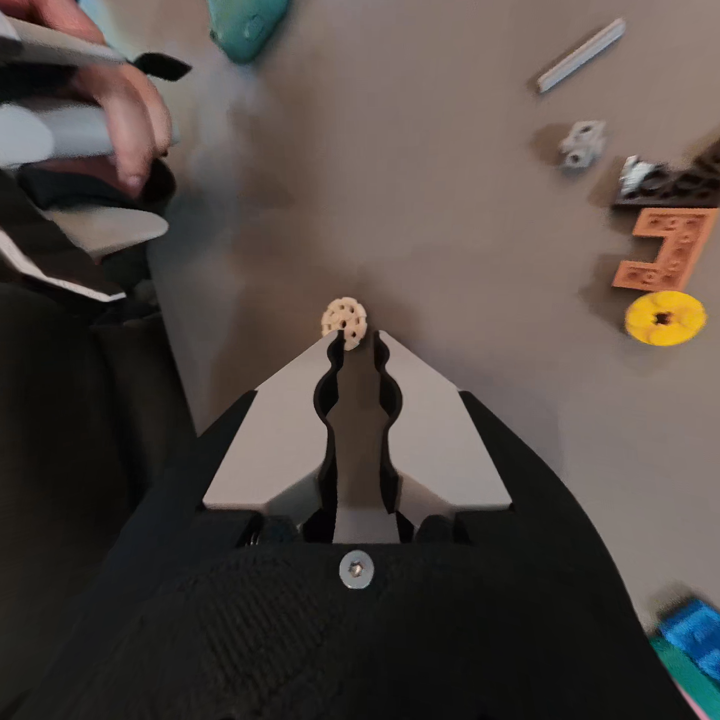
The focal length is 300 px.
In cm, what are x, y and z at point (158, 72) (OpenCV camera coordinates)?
(-12.8, -18.4, 19.3)

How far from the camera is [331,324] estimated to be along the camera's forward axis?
165 millimetres

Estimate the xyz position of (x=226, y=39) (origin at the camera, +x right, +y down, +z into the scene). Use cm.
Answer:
(-8.0, -19.3, 18.2)

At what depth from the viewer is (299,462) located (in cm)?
7.3

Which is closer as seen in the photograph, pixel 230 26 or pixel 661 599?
pixel 661 599

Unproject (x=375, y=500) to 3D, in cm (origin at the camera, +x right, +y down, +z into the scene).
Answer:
(0.9, 7.5, 16.2)

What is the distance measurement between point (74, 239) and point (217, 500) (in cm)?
13.0

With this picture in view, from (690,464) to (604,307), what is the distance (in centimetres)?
5.5

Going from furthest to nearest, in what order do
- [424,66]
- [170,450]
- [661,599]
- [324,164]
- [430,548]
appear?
1. [170,450]
2. [324,164]
3. [424,66]
4. [661,599]
5. [430,548]

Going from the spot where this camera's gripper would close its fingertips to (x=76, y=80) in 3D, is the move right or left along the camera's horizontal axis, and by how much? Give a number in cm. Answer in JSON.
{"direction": "left", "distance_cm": 12.8}

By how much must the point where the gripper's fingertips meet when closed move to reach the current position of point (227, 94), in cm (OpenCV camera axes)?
(-9.4, -17.6, 6.3)

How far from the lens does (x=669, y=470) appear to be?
97mm

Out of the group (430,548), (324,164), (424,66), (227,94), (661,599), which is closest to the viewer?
(430,548)

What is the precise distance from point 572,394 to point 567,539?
69mm

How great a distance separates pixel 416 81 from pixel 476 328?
0.116 m

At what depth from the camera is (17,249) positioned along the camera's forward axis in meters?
0.105

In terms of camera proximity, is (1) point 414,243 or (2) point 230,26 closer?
(1) point 414,243

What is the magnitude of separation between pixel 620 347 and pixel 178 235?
317 mm

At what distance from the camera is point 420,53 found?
135mm

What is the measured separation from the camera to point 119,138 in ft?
0.481

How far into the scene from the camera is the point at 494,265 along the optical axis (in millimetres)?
123

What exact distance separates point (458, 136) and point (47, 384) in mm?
293

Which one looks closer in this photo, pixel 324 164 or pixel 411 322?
pixel 411 322

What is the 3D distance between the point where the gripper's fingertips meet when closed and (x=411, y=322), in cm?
2.7

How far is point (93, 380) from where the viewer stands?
237mm

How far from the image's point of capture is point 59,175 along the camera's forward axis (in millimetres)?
140

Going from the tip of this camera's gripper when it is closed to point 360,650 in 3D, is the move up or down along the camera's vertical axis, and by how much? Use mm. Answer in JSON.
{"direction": "down", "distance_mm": 54}
